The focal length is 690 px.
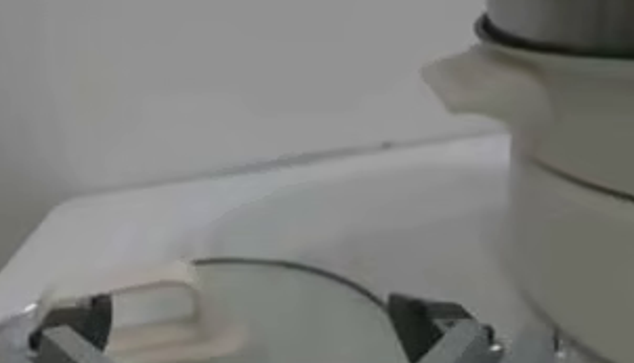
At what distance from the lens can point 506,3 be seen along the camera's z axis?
32.4cm

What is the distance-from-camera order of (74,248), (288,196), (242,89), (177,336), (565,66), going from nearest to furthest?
(565,66)
(177,336)
(74,248)
(288,196)
(242,89)

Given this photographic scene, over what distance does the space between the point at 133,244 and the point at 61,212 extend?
5.21 inches

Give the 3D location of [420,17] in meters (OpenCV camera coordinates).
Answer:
(0.091, -0.148, 0.633)

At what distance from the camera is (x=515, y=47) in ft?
1.028

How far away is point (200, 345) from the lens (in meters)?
0.340

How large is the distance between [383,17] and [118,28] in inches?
9.58

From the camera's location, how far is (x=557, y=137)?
0.315 metres

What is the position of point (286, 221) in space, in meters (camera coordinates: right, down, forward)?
(-0.026, 0.031, 0.541)

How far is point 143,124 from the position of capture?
653 mm

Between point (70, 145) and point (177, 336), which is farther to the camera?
point (70, 145)

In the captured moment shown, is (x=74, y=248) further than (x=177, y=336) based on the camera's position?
Yes

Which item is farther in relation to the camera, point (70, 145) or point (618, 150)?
point (70, 145)

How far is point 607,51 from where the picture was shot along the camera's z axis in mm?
273

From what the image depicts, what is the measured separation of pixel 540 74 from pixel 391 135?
1.206 ft

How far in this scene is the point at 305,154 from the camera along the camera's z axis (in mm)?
674

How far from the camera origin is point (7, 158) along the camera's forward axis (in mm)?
656

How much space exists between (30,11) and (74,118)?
0.110 meters

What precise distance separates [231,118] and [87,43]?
155 millimetres

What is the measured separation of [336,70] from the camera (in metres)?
0.647

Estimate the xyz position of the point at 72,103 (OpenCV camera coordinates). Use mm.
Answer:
(-238, -75, 641)

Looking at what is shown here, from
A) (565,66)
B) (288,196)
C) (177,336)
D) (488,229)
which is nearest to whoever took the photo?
(565,66)

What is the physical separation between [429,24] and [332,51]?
0.089 metres
